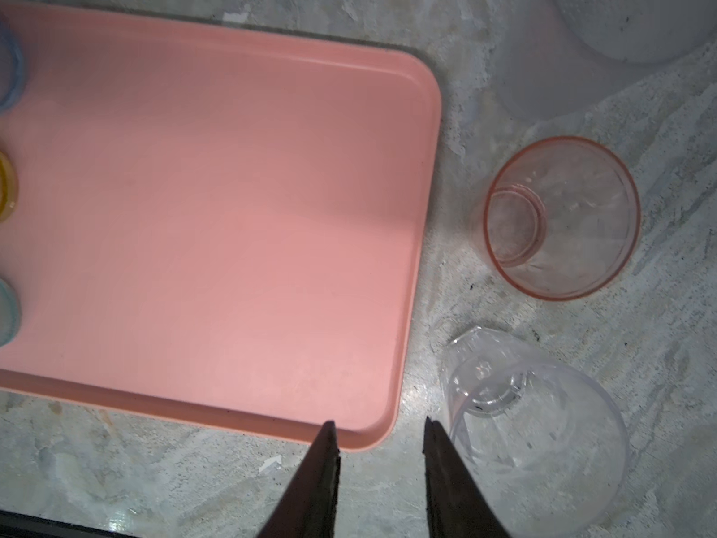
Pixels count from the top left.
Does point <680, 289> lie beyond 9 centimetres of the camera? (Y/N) Y
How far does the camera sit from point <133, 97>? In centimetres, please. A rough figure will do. That's 24 centimetres.
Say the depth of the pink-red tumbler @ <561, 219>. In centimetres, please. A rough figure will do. Maybe 22 centimetres.
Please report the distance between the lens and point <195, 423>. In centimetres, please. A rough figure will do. Roughly 24 centimetres.
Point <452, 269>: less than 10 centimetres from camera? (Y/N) N
